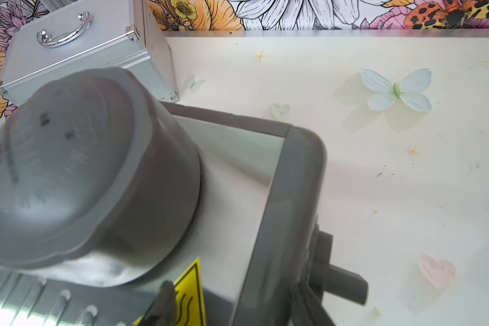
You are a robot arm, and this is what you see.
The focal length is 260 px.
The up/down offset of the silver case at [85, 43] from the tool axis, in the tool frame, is 4.5 centimetres up.
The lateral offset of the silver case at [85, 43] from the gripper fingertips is 23.8 centimetres to the left.
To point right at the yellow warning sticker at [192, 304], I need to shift 1.6 centimetres to the left and 0.3 centimetres down.
